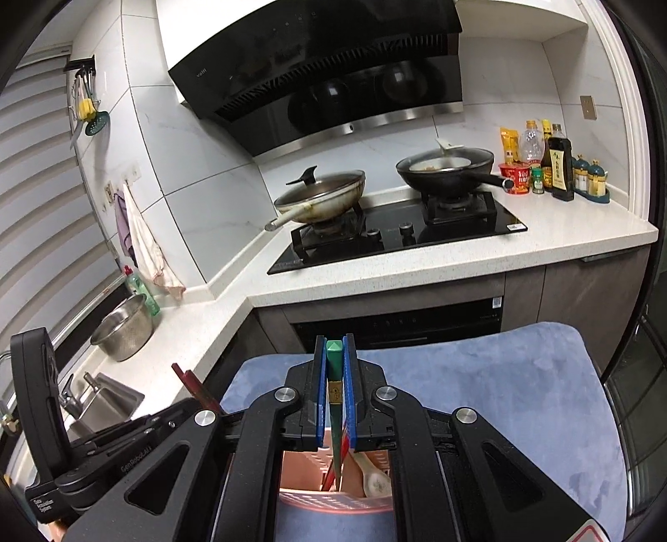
> Need depth of the surface at (x=409, y=282) from the camera. Answer in cm.
56.7 cm
> Need depth of the surface at (x=132, y=370) from the camera. Answer in cm.
53.3 cm
> Need depth of the surface at (x=430, y=393) from the camera. Answer in cm.
34.5 cm
> Need depth of the surface at (x=393, y=75) from the camera. Answer in cm.
65.1 cm
> Need depth of the surface at (x=489, y=324) from the camera. Answer in cm.
59.8 cm
> Need depth of the surface at (x=370, y=184) from the camera. Answer in cm.
103.6 cm
> The surface at (x=453, y=406) — depth (cm)?
31.2 cm
> Roughly how far is the surface at (x=489, y=324) from the surface at (x=453, y=406) in the actual scene (cm)?
38.1 cm
